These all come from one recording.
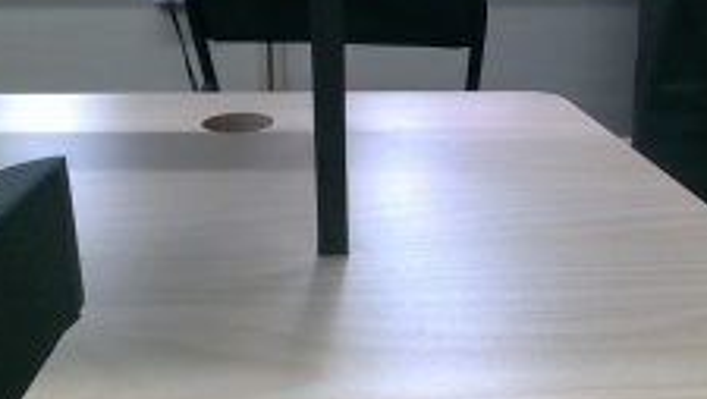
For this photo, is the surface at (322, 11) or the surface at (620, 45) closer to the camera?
the surface at (322, 11)
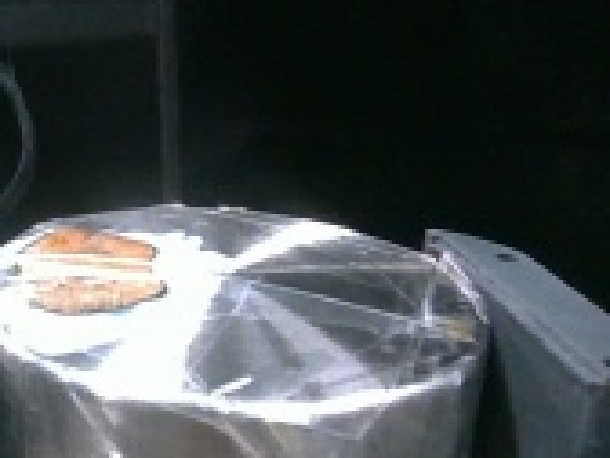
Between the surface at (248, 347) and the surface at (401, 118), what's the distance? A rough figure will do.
1.2 m
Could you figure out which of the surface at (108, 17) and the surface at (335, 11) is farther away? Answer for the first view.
the surface at (108, 17)
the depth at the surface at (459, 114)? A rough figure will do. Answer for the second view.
1.2 m
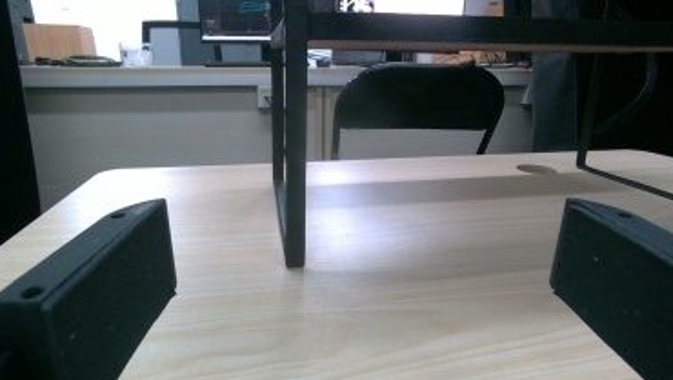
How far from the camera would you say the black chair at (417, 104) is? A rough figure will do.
0.9 m
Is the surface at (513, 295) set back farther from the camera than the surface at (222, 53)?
no
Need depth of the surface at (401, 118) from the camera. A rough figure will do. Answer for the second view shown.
1.2 m
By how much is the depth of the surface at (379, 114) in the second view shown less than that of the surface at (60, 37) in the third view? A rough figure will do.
1.9 m
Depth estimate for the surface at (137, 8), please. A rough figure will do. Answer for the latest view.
3.4 m
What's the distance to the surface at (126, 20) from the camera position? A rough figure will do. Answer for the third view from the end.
1.3 m
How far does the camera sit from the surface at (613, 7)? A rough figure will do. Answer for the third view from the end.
1.4 m
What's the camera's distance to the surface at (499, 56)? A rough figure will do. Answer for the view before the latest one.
1.1 m
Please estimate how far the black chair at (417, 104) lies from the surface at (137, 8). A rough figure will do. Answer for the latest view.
3.5 m
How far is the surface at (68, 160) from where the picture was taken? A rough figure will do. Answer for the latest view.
1.2 m
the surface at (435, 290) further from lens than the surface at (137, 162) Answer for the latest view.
no
